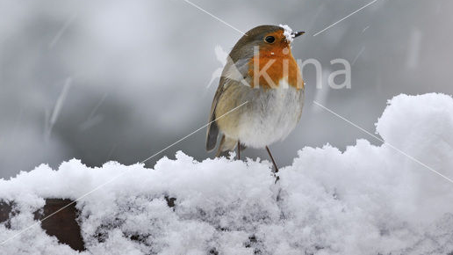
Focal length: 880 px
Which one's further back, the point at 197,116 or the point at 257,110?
The point at 197,116 is the farther one.
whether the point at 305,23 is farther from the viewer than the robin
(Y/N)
Y
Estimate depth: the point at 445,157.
Approximately 18.8 inches.
